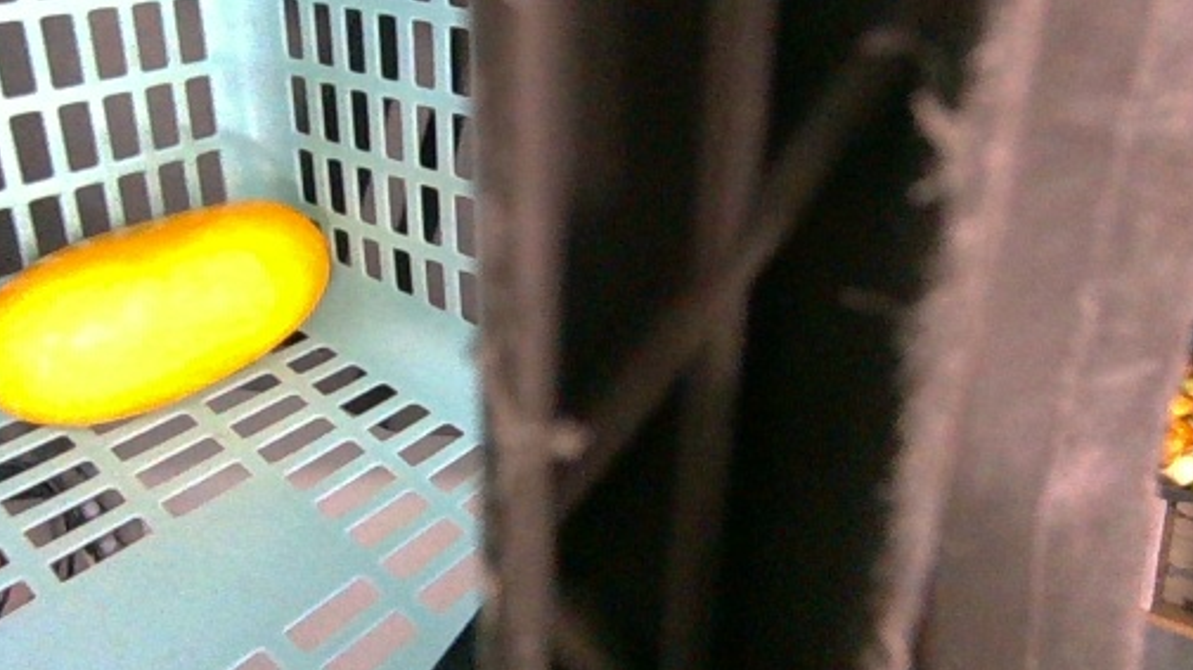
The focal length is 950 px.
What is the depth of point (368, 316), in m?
0.344
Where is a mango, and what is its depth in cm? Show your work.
Pixel: (145, 311)
Endpoints: (117, 229), (174, 400)
Apparent size = √((174 - 117)² + (400 - 229)²) = 180 px
Physical size ≈ 5.8 cm
Distance from the camera = focal length × physical size / apparent size = 950 × 5.8 / 180 = 30.6 cm
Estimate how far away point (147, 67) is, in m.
0.320
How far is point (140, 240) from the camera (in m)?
0.303
